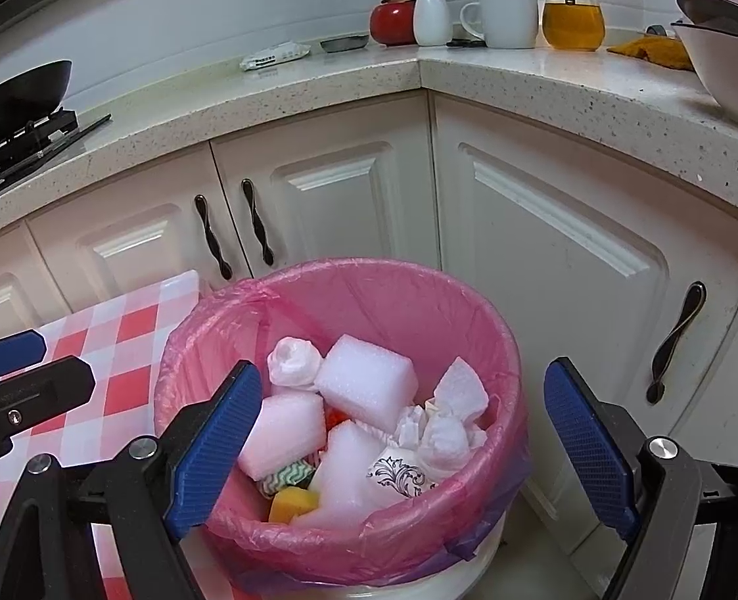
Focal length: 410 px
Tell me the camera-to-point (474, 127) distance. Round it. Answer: 0.42 m
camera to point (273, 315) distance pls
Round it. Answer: 0.34 m
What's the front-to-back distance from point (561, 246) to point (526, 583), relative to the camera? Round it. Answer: 0.23 m
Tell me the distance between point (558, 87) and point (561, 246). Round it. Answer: 0.16 m
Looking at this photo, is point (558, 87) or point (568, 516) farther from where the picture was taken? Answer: point (568, 516)
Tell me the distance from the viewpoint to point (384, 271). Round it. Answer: 0.33 m
